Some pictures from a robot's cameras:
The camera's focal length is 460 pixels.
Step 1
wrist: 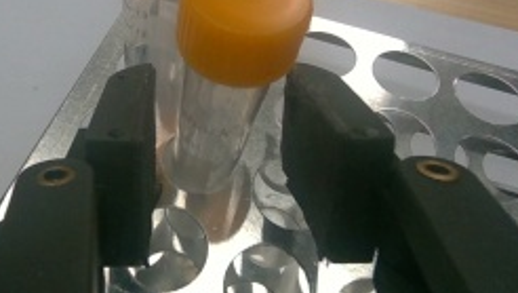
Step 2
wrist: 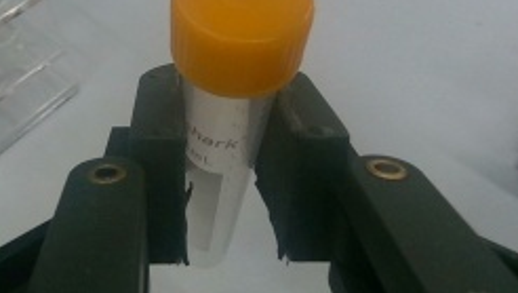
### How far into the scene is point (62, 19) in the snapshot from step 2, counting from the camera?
280mm, roughly.

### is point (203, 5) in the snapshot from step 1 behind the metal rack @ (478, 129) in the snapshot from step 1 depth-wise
nope

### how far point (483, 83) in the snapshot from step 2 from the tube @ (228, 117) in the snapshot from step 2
Just about 243mm.

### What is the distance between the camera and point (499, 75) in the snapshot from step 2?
277mm, roughly.

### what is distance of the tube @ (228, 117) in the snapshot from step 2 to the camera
Roughly 69mm.

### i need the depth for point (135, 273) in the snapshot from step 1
Point (135, 273) in the snapshot from step 1 sits about 98mm away.

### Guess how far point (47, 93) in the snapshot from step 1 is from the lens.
Depth: 201mm.

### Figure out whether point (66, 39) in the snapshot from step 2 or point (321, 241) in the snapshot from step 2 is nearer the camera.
That's point (321, 241) in the snapshot from step 2.

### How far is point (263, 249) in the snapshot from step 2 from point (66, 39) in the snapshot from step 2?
They're about 178mm apart.

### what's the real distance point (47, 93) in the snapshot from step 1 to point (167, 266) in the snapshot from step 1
~138mm

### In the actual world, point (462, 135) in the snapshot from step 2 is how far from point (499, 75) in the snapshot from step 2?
Looks like 53mm.

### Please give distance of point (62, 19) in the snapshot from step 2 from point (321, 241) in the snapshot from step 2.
Best guess: 260mm.

